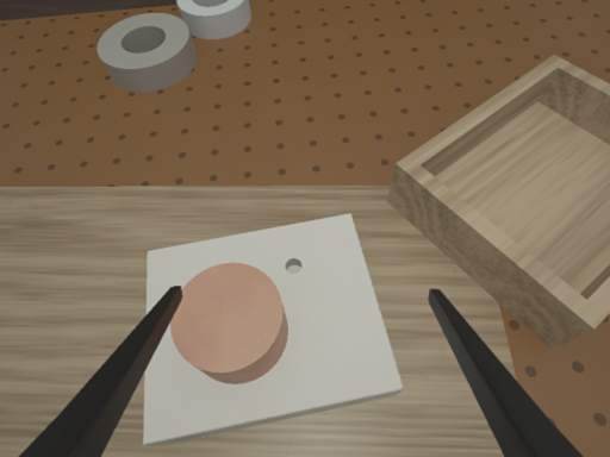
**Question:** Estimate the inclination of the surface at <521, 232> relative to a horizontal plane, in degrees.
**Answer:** 0

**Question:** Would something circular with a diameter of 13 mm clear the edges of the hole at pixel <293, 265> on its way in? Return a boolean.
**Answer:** false

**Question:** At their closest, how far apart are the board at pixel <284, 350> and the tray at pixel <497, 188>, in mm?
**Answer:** 30

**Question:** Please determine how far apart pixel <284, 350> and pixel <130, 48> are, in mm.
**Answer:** 256

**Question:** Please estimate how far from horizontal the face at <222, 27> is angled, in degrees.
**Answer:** 90

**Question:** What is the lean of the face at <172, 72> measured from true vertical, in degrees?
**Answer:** 0

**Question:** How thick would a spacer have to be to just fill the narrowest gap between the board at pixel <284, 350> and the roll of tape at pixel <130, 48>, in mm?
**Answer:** 143

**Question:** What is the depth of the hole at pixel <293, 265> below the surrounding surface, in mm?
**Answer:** 8

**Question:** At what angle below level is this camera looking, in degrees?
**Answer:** 59

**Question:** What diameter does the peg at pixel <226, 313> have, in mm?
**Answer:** 42

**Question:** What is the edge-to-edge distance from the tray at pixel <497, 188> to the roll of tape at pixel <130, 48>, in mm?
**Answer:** 177

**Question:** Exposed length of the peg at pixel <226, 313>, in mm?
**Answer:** 25

